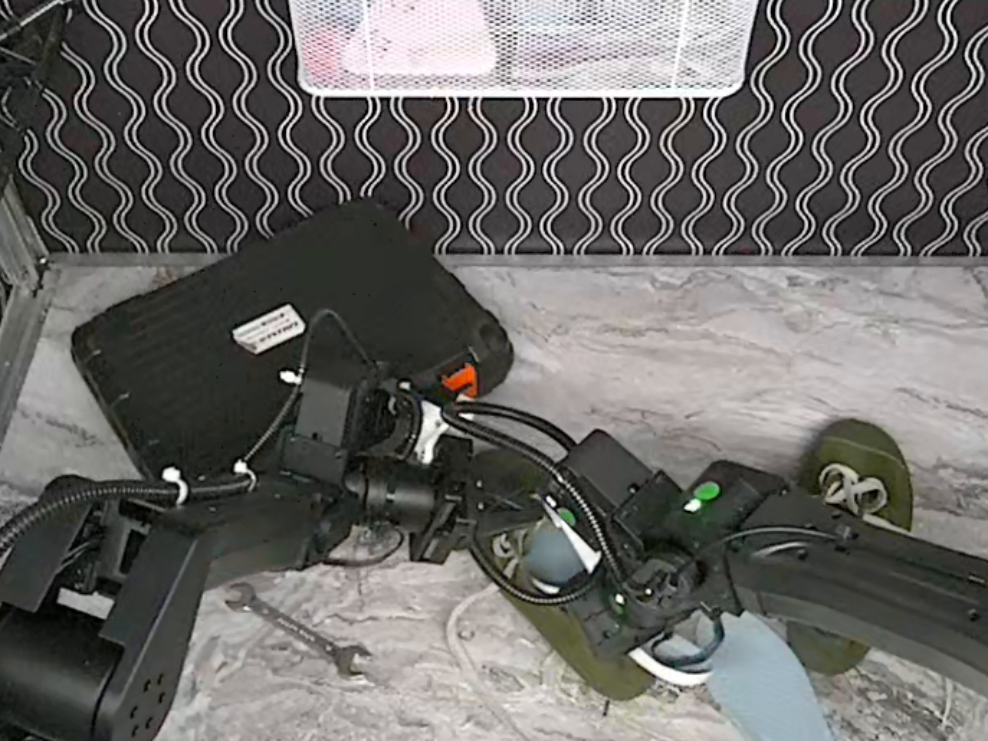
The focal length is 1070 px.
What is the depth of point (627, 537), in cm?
67.3
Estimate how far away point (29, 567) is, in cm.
53.7
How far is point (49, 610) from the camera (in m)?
0.542
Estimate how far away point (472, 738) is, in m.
0.893
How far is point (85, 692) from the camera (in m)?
0.507
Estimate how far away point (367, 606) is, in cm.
97.3
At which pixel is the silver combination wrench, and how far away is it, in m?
(345, 653), 0.927 m
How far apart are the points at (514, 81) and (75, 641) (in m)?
0.603
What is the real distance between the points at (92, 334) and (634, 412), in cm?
55.0
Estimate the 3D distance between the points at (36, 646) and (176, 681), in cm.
7.3
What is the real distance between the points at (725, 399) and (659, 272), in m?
0.190
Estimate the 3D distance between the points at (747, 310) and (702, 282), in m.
0.060
